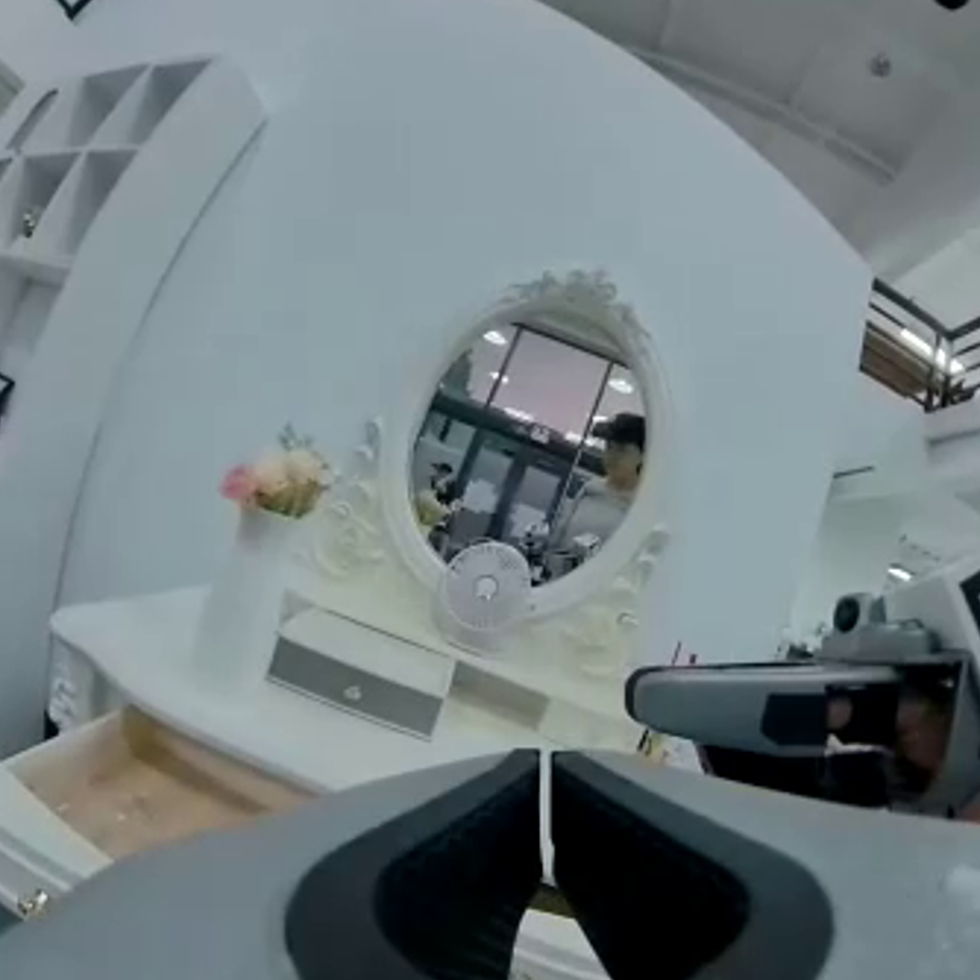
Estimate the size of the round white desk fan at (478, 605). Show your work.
Physical size ≈ 18.4 cm
Opposite edges: (460, 644), (508, 547)
Apparent size = √((508 − 460)² + (644 − 547)²) = 108 px
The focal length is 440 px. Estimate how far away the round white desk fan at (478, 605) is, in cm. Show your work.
Depth = focal length × physical size ÷ apparent size = 440 × 18.4 ÷ 108 = 75.0 cm
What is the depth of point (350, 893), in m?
0.048
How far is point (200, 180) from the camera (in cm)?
77.0
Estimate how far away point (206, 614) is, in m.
0.440
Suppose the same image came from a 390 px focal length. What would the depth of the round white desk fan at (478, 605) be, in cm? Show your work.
Depth = focal length × physical size ÷ apparent size = 390 × 18.4 ÷ 108 = 66.4 cm
